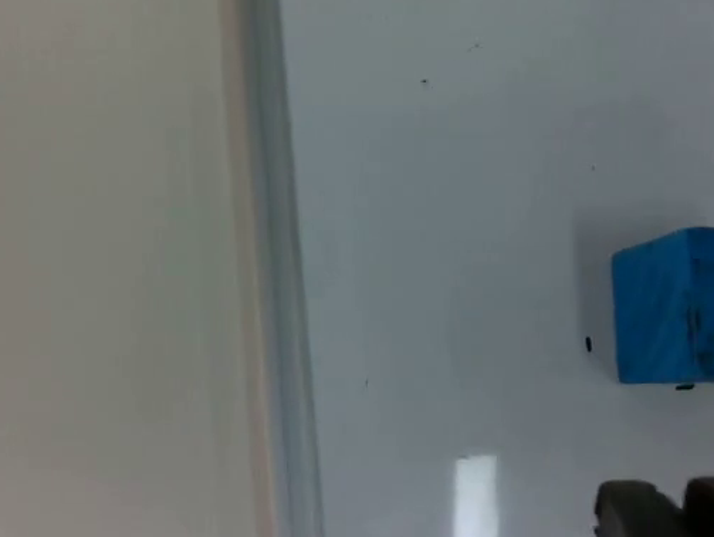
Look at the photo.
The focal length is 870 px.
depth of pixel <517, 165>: 34.0 cm
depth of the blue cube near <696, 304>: 28.5 cm
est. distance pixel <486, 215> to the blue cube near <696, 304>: 8.3 cm
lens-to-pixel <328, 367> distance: 30.7 cm
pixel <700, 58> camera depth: 37.0 cm
